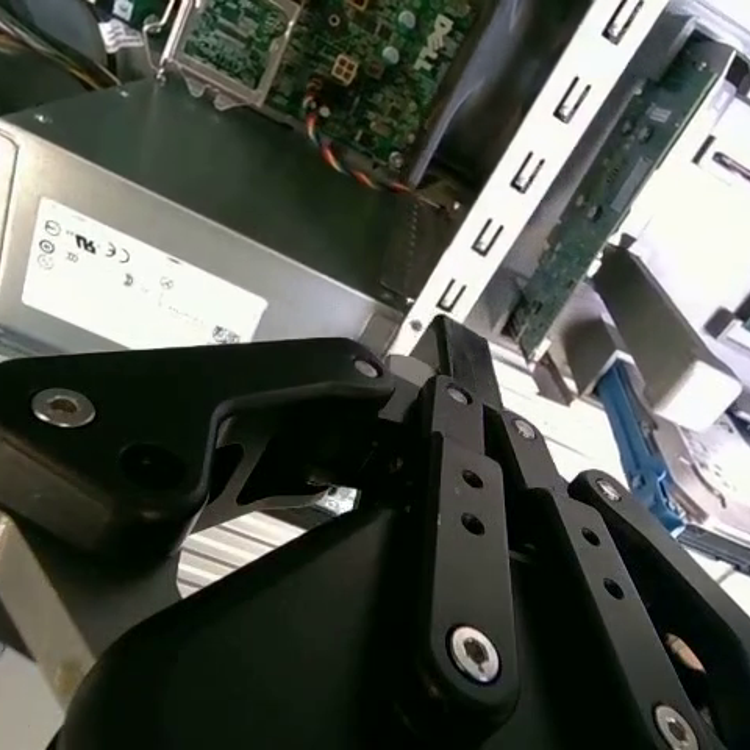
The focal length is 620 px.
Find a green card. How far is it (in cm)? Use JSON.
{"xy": [616, 188], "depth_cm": 28.6}
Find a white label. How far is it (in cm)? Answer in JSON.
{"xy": [139, 283], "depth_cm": 21.3}
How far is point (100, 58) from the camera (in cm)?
31.1
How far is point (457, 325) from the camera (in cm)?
15.6
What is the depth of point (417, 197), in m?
0.333
